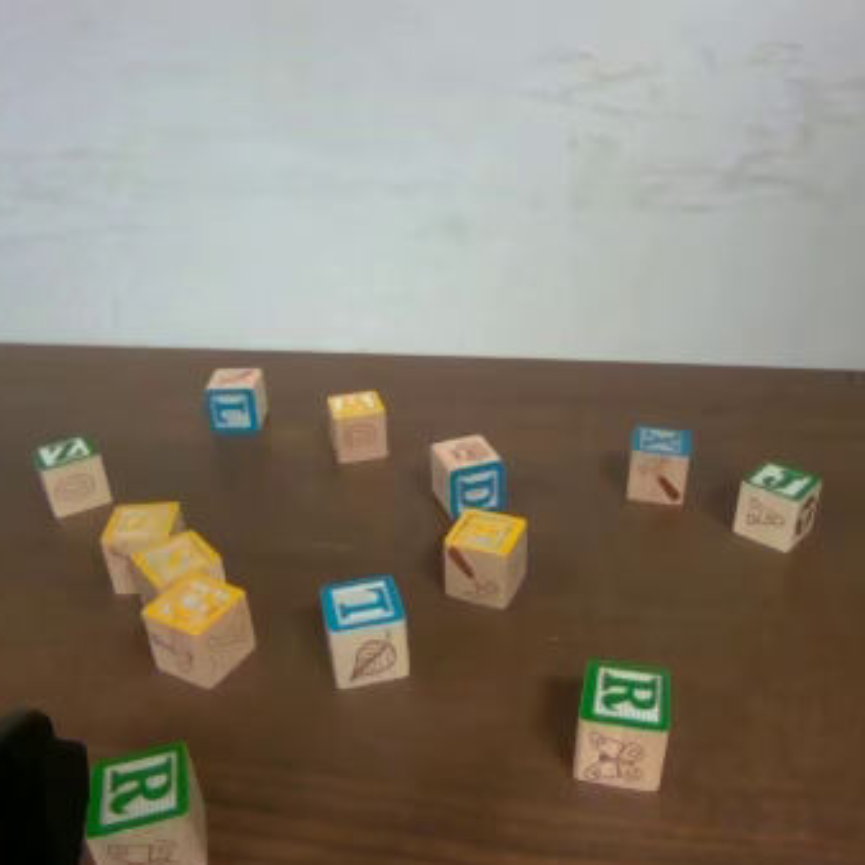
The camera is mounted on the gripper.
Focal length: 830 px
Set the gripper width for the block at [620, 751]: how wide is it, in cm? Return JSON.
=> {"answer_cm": 3.0}
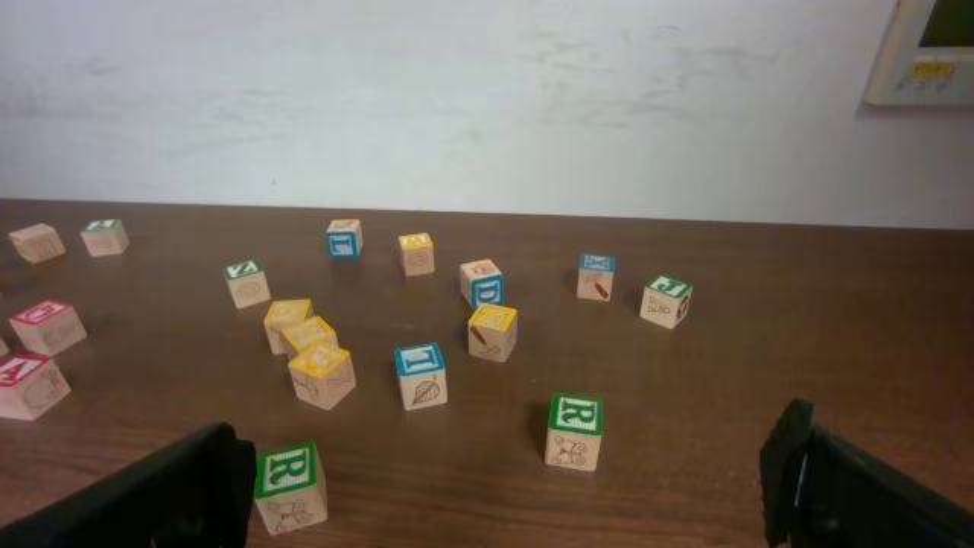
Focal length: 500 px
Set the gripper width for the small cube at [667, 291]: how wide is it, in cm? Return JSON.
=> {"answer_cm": 3.8}
